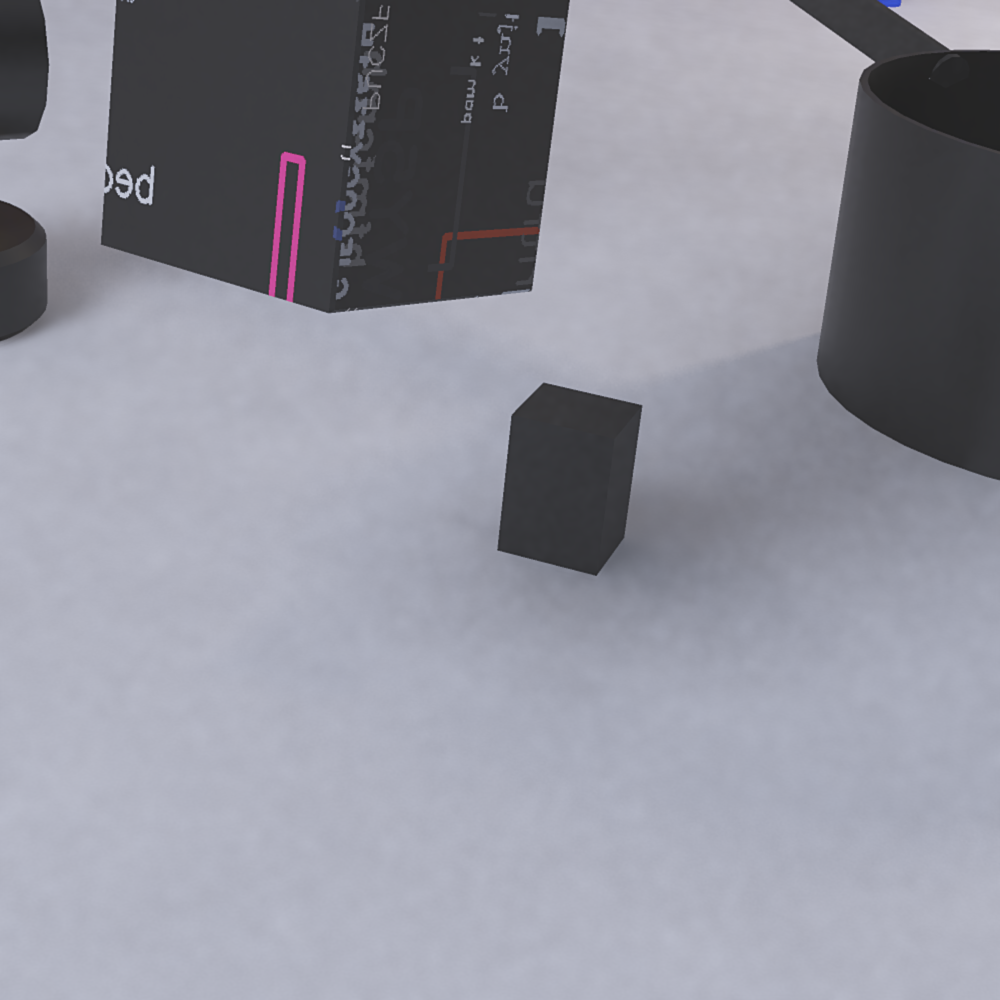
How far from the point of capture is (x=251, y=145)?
1.267ft

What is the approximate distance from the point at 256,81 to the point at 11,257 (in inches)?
13.29

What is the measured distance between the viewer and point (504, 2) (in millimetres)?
394

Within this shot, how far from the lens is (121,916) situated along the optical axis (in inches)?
16.51

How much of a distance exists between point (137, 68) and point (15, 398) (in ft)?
0.916

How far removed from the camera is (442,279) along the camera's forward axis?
403mm

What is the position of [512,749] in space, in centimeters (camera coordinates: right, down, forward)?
(0.3, 6.5, 49.4)

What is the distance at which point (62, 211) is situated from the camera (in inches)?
33.33

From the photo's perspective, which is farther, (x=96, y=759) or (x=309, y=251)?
(x=96, y=759)

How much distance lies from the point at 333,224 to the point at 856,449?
0.357m

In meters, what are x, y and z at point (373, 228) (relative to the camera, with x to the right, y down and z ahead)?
(-0.026, -0.055, 0.382)

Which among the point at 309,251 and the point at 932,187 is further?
the point at 932,187

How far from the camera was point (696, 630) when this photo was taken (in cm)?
55.9

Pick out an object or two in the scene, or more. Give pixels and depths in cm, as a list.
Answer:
- block (568, 477): 57.4 cm

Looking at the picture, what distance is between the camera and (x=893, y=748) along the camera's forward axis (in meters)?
0.511

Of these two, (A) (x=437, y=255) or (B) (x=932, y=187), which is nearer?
(A) (x=437, y=255)

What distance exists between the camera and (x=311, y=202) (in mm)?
378

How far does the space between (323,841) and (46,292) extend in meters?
0.348
